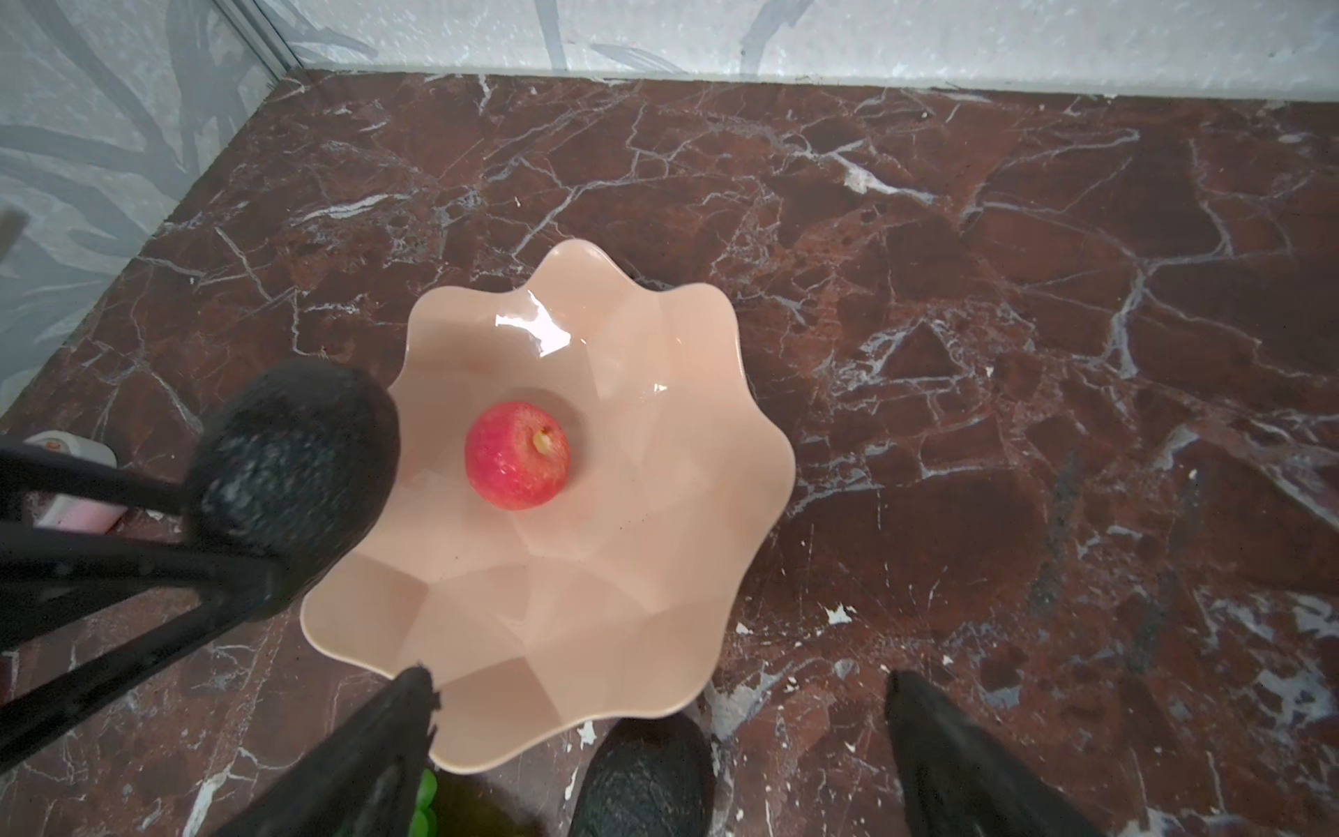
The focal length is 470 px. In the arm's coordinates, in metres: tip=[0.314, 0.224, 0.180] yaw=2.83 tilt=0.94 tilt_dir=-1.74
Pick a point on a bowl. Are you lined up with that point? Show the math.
Bowl: at (560, 608)
Spot straight below the gripper: (698, 680)
Error right in the image ≈ -0.078 m
Error up in the image ≈ 0.031 m
Image right, in the arm's axes = (cos(yaw), sin(yaw)) = (cos(2.83), sin(2.83)) = (-0.952, 0.307)
Image up, in the arm's axes = (-sin(yaw), cos(yaw)) = (-0.307, -0.952)
Move = error right * image right + error up * image up = -0.078 * (-0.952, 0.307) + 0.031 * (-0.307, -0.952) = (0.065, -0.053) m
New position = tip + move = (0.314, 0.224) + (0.065, -0.053) = (0.379, 0.171) m
Length of the move = sqrt(0.065^2 + (-0.053)^2) = 0.084 m
Lined up (within 0.02 m)? 0.084 >= 0.02, so no
